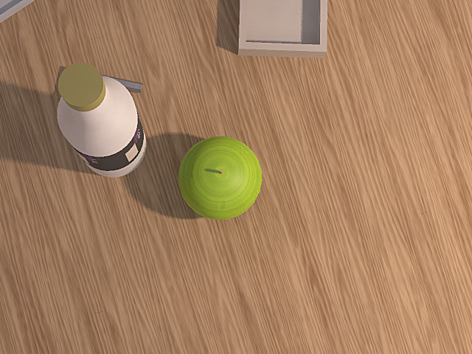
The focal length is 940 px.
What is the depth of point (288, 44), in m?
0.85
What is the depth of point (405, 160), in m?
0.86
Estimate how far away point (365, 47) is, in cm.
87.5
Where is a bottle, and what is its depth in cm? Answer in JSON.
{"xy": [100, 121], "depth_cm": 67.7}
